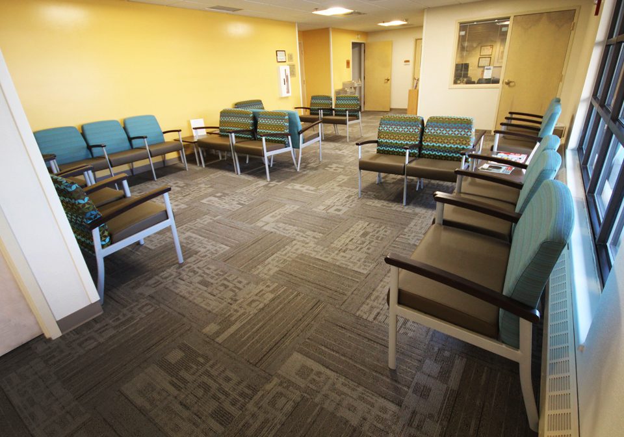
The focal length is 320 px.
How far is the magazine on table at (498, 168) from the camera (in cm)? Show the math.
Opposite edges: (480, 166), (512, 170)
Actual size ≈ 29.1 cm
Size in the image = √((512 - 480)² + (170 - 166)²) = 32 px
Depth = focal length · actual size / size in the image = 320 · 29.1 / 32 = 291.0 cm
